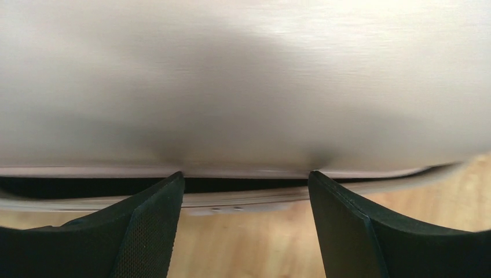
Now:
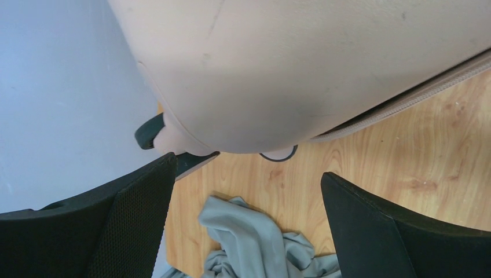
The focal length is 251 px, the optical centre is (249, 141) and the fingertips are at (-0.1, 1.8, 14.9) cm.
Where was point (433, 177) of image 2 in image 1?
[269, 274]
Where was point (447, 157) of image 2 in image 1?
[282, 253]
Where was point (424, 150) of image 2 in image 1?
[264, 242]
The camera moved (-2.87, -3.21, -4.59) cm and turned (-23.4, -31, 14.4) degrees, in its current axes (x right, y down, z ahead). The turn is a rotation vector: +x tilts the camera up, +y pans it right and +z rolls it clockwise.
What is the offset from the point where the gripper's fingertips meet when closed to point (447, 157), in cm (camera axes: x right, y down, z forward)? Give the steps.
In image 1: (282, 253)
Lens distortion: small
Corrected for the turn = (282, 253) rotated by (23.4, 31, -14.4) degrees = (458, 124)
Disparity in y = 124 - 157 = -33 px
Pixels from centre = 124 - 141 = -17 px
Depth = (focal length * move down - pixels from centre * move ahead) / disparity = (251 * (-3.21) - (-17) * (-4.59)) / (-33) = (-805.71 - 78.03) / (-33) = -883.74 / (-33) = 26.8 cm
Right of the camera: about 21.4 cm
Down from the camera: about 1.7 cm
From the fingertips = (right, down, depth) - fingertips = (21.4, 1.7, 26.8) - (-0.1, 1.8, 14.9) = (21.5, -0.1, 11.9) cm
Between the fingers? no
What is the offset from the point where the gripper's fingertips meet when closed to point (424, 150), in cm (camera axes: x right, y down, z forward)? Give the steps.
In image 1: (264, 242)
Lens distortion: small
Corrected for the turn = (264, 242) rotated by (23.4, 31, -14.4) degrees = (431, 116)
Disparity in y = 116 - 150 = -34 px
Pixels from centre = 116 - 141 = -25 px
Depth = (focal length * move down - pixels from centre * move ahead) / disparity = (251 * (-3.21) - (-25) * (-4.59)) / (-34) = (-805.71 - 114.75) / (-34) = -920.46 / (-34) = 27.1 cm
Right of the camera: about 19.1 cm
Down from the camera: about 1.0 cm
From the fingertips = (right, down, depth) - fingertips = (19.1, 1.0, 27.1) - (-0.1, 1.8, 14.9) = (19.2, -0.8, 12.2) cm
Between the fingers? no
